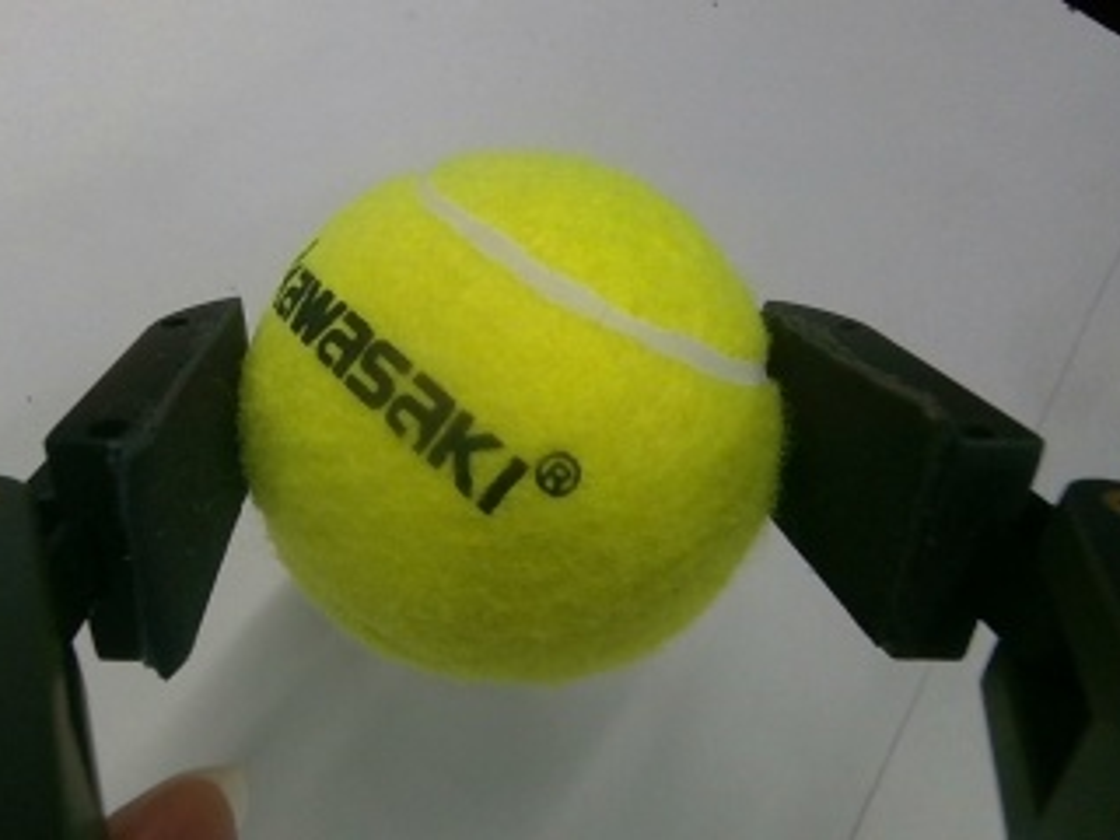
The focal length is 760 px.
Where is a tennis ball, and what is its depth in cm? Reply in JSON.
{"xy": [509, 404], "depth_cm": 8.2}
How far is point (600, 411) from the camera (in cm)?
8.2
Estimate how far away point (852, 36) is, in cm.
26.1
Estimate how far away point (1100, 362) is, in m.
0.218
